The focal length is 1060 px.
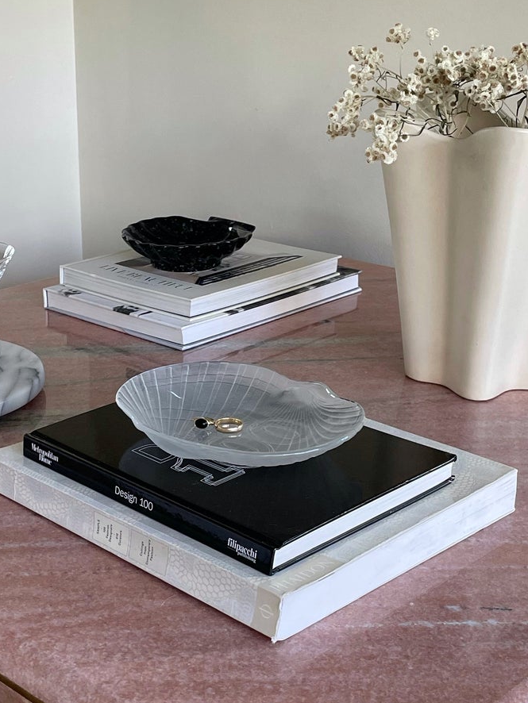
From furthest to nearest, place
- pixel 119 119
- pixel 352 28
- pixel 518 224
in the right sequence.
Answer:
pixel 119 119 → pixel 352 28 → pixel 518 224

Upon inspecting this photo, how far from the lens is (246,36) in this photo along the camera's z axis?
1.78 metres

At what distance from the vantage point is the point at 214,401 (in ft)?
2.93

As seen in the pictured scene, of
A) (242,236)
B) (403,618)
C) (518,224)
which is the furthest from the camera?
(242,236)

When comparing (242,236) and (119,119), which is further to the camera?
(119,119)

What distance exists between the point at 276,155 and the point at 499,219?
835 mm

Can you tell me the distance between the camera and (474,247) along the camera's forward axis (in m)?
1.03

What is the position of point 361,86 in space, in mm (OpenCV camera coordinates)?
(94, -258, 1056)

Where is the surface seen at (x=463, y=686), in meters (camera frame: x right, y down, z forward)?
(0.12, 0.20, 0.62)

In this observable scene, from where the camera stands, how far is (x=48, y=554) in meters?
0.75

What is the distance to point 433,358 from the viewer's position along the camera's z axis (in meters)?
1.12

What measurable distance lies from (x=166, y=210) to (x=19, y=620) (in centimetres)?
141

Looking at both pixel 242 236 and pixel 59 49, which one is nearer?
pixel 242 236

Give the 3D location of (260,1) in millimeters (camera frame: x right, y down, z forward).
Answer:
(-8, -566, 1747)

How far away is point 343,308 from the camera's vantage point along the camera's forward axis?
1401mm

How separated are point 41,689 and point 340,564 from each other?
0.67 feet

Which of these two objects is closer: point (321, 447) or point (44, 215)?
point (321, 447)

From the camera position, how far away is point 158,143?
1978mm

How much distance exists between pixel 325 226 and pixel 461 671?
1187mm

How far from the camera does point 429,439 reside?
0.97 m

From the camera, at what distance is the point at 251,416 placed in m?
0.87

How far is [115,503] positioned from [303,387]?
228 millimetres
